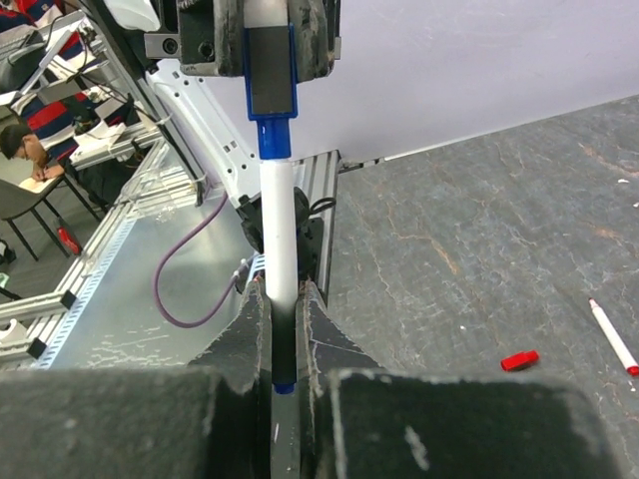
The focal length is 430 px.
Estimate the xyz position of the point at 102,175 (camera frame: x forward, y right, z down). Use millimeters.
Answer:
(1473, -767, -228)

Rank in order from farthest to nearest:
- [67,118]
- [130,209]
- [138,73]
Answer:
1. [67,118]
2. [130,209]
3. [138,73]

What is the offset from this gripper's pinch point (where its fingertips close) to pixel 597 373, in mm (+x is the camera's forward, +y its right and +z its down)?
(253, 261, 104)

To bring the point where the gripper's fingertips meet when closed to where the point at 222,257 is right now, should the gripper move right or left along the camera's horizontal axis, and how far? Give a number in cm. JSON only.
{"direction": "left", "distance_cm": 15.4}

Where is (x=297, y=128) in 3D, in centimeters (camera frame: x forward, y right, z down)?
(83.2, -4.5, -21.5)

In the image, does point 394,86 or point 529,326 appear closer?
point 529,326

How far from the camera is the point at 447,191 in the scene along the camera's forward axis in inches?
25.81

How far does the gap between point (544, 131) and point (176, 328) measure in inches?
25.06

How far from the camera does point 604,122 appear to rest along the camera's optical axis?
2.130 ft

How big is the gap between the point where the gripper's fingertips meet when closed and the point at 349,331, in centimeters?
39.2

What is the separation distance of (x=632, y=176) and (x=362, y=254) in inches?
13.67

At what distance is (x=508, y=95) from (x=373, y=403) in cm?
83.4

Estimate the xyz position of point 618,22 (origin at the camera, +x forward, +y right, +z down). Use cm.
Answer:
(67.5, 44.9, -32.7)

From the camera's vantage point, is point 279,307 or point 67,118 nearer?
point 279,307

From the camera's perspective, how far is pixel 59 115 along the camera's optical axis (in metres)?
1.450

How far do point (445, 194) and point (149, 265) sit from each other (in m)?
0.533

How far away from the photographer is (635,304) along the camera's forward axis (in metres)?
0.436

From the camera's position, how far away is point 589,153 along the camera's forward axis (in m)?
0.612

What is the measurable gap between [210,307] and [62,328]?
1.014 ft

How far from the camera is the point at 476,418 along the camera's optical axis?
33 mm

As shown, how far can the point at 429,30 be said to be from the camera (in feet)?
2.289

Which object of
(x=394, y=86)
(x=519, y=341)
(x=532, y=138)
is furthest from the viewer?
(x=394, y=86)

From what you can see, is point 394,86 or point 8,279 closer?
point 394,86

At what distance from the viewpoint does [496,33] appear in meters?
0.696

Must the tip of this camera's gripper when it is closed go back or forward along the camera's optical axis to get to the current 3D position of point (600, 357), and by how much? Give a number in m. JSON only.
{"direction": "forward", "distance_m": 0.261}

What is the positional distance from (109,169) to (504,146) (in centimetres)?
126.3

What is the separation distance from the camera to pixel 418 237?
60.6 cm
